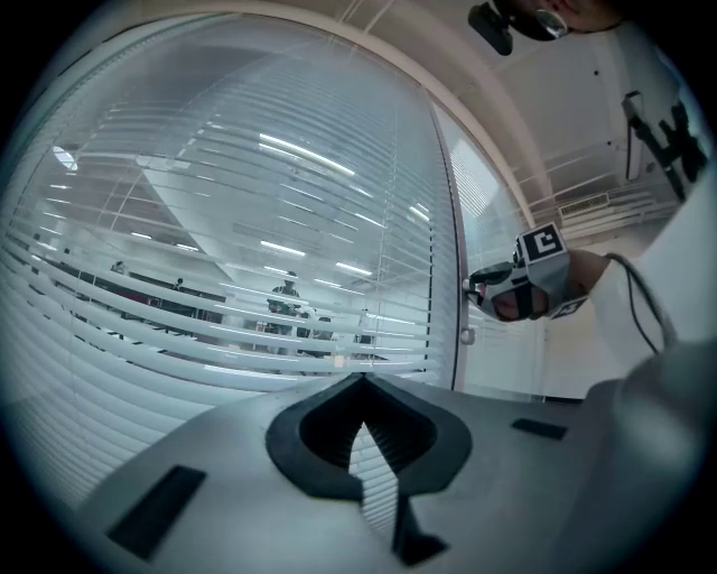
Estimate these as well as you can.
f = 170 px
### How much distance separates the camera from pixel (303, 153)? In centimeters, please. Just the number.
19.9

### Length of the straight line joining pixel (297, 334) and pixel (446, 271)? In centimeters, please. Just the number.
28.2

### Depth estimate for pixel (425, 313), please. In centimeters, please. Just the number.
26.4

